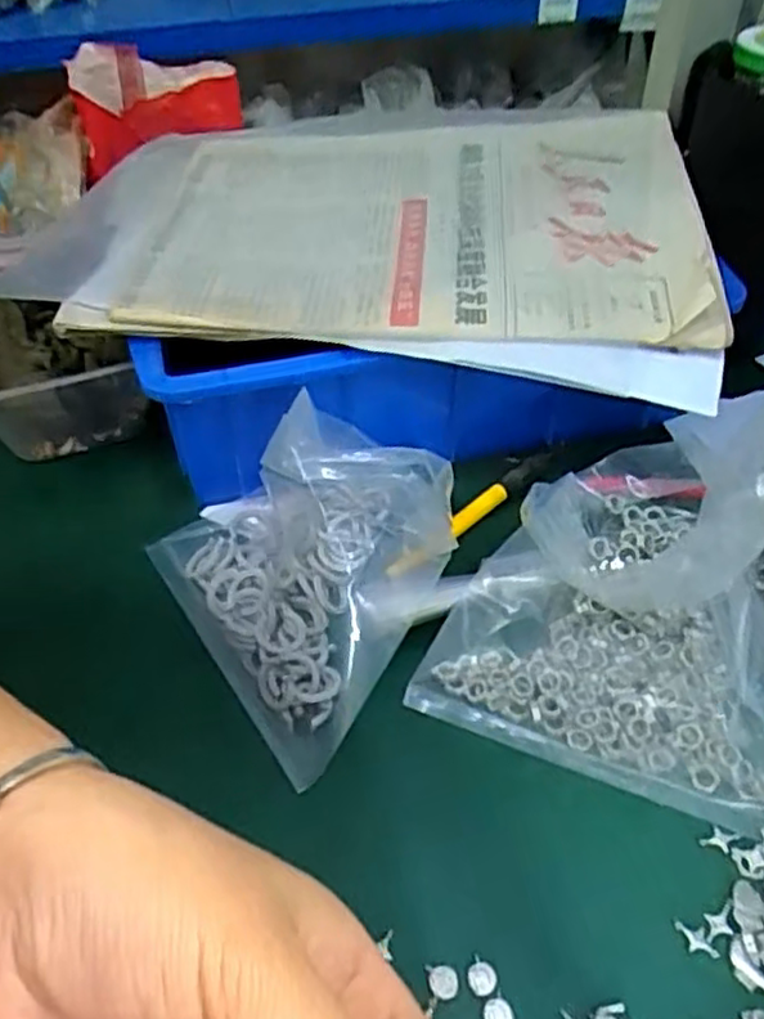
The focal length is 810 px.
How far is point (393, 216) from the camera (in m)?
0.408
